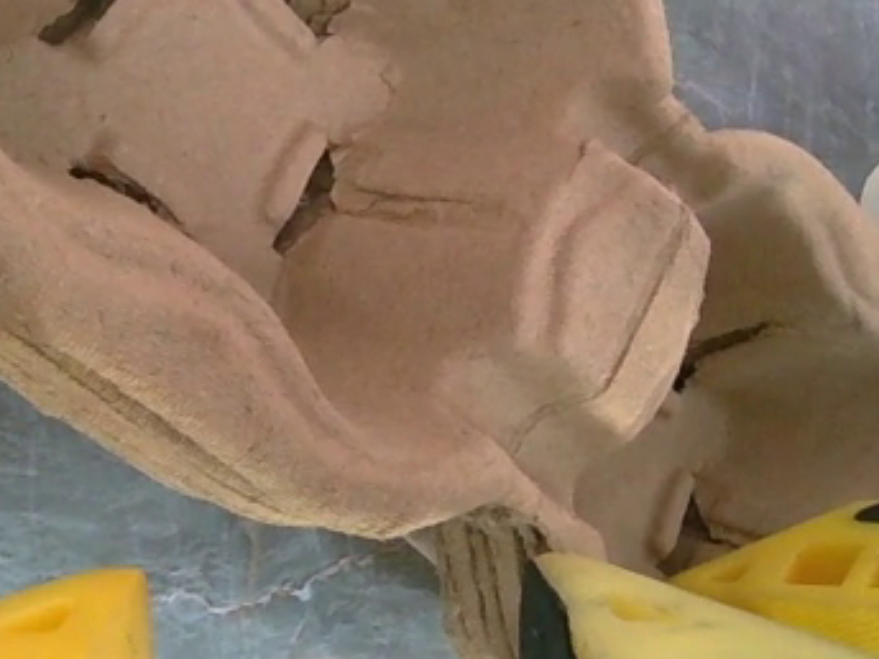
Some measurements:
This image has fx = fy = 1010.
Query: What lateral correction lines the TCP up with the brown moulded-pulp cup carrier @ (279, 136)? Tell me briefly.
Result: 0.9 cm to the left or so.
Query: Tell me the along-axis distance from the gripper's tips to the brown moulded-pulp cup carrier @ (279, 136). Tell me briefly.
Result: Roughly 8.0 cm.
